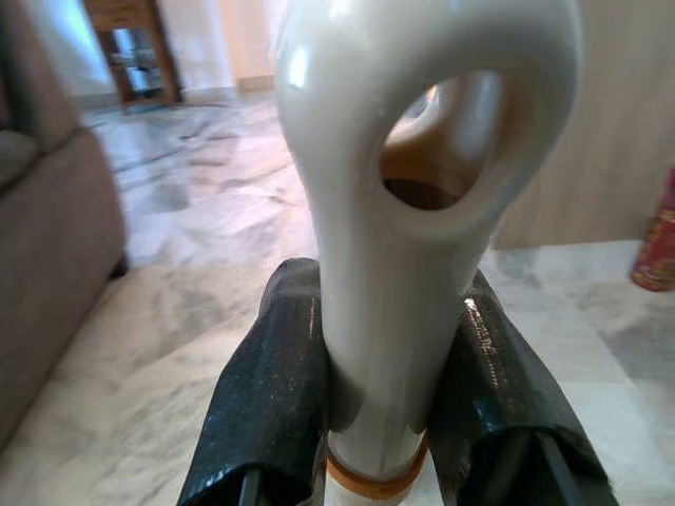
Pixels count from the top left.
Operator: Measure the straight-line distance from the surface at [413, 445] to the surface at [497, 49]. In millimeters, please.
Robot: 68 millimeters
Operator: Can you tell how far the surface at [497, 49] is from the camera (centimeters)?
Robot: 4.9 centimeters
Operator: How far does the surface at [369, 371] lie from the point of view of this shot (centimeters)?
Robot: 6.3 centimeters
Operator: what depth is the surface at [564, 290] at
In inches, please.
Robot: 43.8 inches
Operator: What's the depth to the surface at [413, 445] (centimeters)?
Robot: 8.1 centimeters
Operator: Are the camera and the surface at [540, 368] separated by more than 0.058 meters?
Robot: yes
